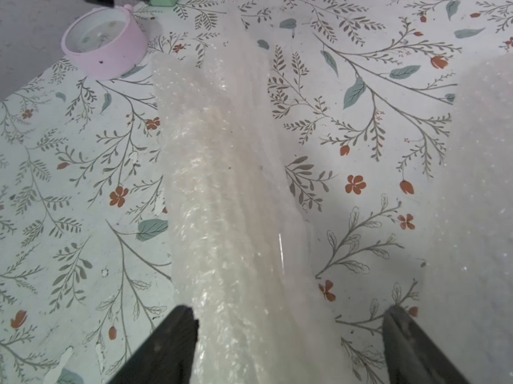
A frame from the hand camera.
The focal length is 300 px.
Is the pink round container small enough across to fit a 5.6 centimeters opening?
(A) Yes (B) No
=> (B)
Estimate depth: the pink round container.
(A) 34.8 centimeters (B) 16.0 centimeters
=> (A)
